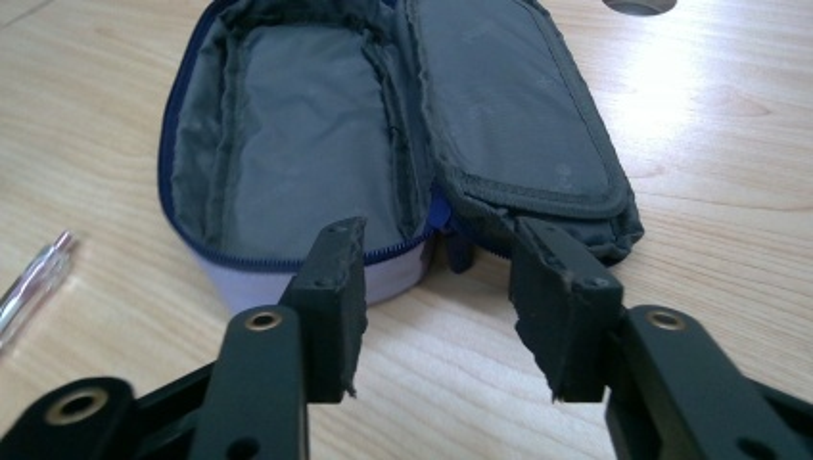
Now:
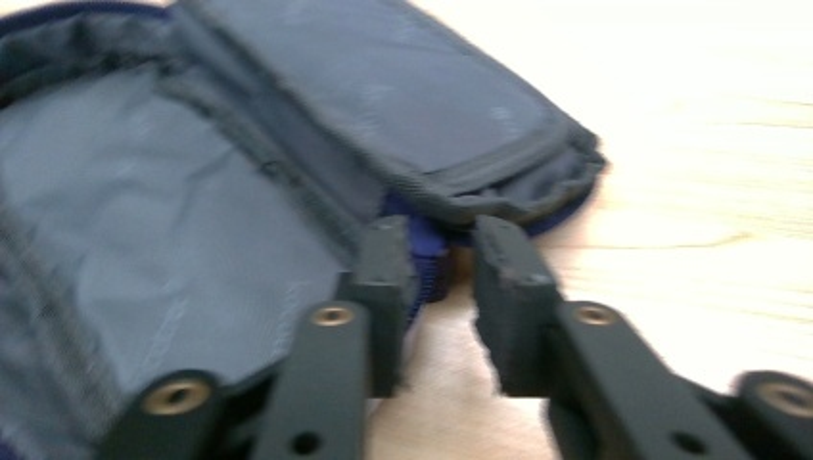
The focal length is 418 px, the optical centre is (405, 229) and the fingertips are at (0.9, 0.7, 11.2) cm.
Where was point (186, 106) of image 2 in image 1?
[372, 68]
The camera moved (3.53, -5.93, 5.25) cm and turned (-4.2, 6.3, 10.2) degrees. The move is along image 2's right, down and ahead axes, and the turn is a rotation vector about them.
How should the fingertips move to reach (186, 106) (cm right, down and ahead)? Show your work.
Match in image 1: (372, 68)
Lens distortion: small
With the camera's turn undone = (372, 68) rotated by (4.2, -6.3, -10.2) degrees = (291, 42)
Shift in x = 291 - 186 = 105 px
Pixels from centre = 291 - 405 = -114 px
Depth = (focal length * move right - pixels from centre * move ahead) / shift = (418 * 3.53 - (-114) * 5.25) / 105 = (1475.54 - (-598.5)) / 105 = 2074.04 / 105 = 19.8 cm
Right of the camera = (x - centre x) * depth / focal length = (186 - 405) * 19.8 / 418 = -10.4 cm
Down from the camera = (y - centre y) * depth / focal length = (106 - 229) * 19.8 / 418 = -5.8 cm
From the fingertips = (right, down, depth) - fingertips = (-10.4, -5.8, 19.8) - (0.9, 0.7, 11.2) = (-11.3, -6.5, 8.6) cm
If I closed now, would that point be between the fingertips? no
